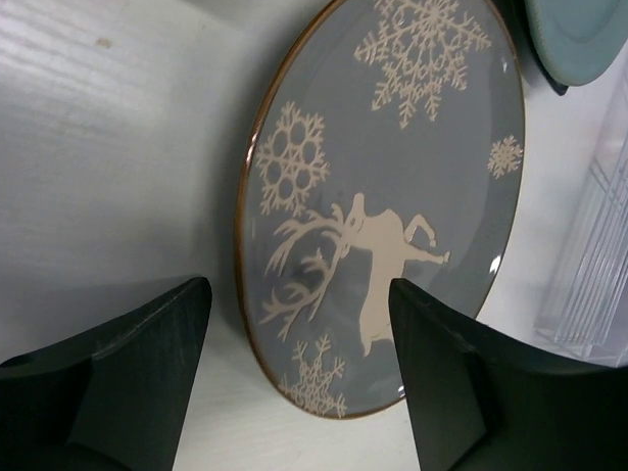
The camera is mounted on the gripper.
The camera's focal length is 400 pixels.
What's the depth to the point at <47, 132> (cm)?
Roughly 10.5 cm.

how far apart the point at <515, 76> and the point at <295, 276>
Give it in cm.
Just about 17.5 cm.

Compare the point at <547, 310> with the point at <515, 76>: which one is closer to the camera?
That's the point at <515, 76>.

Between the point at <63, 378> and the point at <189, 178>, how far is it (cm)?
The distance is about 8.3 cm.

